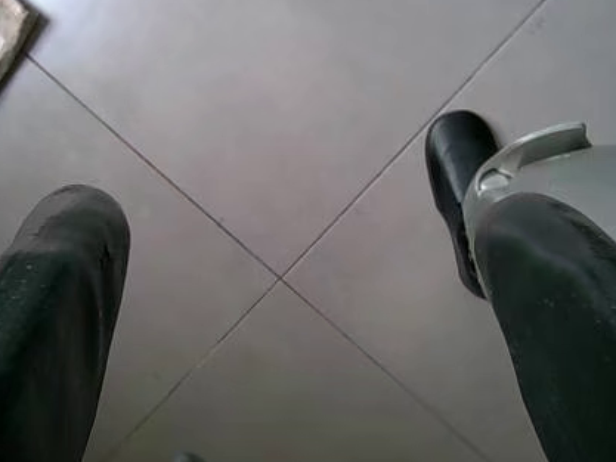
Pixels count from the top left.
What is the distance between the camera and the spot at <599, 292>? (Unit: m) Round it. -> The spot at <599, 292> has a depth from the camera of 0.07 metres.
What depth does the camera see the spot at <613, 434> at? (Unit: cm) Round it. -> From where the picture was taken, the spot at <613, 434> is about 7 centimetres away.
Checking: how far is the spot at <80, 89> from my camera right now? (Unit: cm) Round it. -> The spot at <80, 89> appears at a camera distance of 62 centimetres.
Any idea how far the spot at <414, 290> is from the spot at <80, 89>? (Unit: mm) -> Straight-line distance, the spot at <414, 290> to the spot at <80, 89>: 420 millimetres.
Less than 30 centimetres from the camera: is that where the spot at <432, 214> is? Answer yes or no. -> no
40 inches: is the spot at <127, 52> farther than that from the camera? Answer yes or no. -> no
